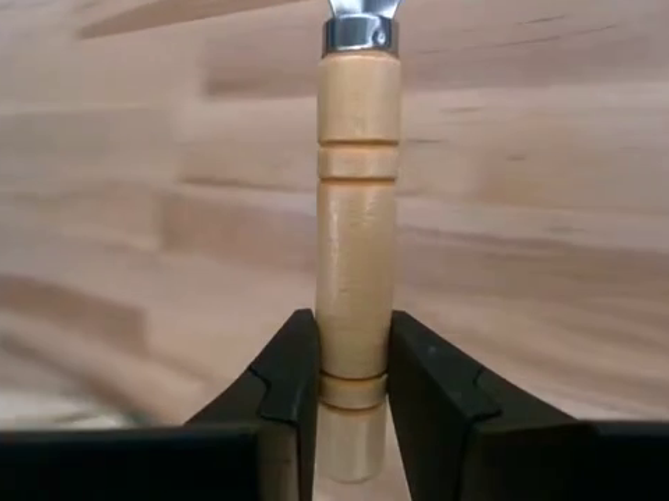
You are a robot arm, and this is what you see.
**Need depth of the spot at <110, 366> from the camera.**
The depth is 33.8 centimetres.

**Need depth of the spot at <482, 163> from the camera.**
The depth is 18.4 centimetres.

**depth of the spot at <395, 67>**
It's 9.2 centimetres away.

**Is the spot at <466, 376> in front of the spot at <307, 85>, as seen from the camera? True or false?**
True

**Of the spot at <333, 191> and the spot at <167, 113>, is the latter farther from the camera? True or false?**
True

**distance the spot at <167, 113> and the spot at <466, 376>**
24.4 centimetres or so.

